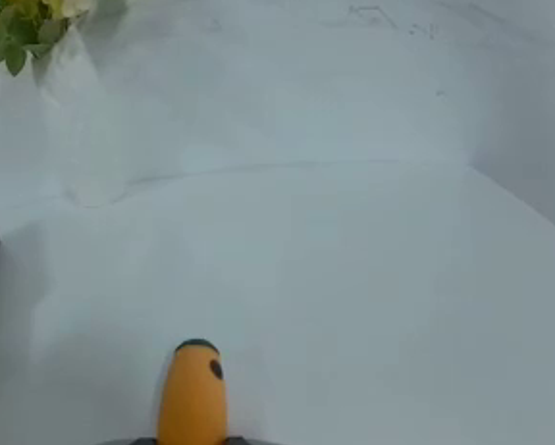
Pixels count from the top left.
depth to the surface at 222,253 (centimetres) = 21.8
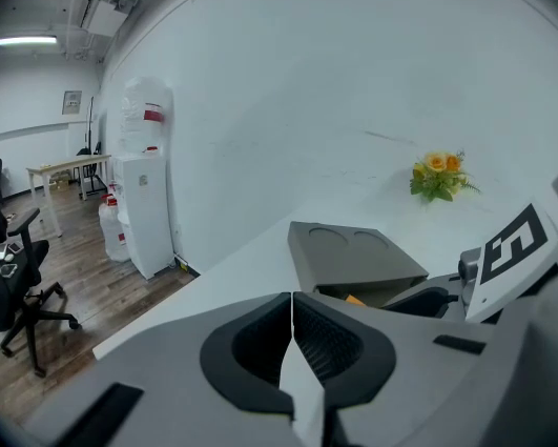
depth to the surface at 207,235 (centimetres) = 86.4
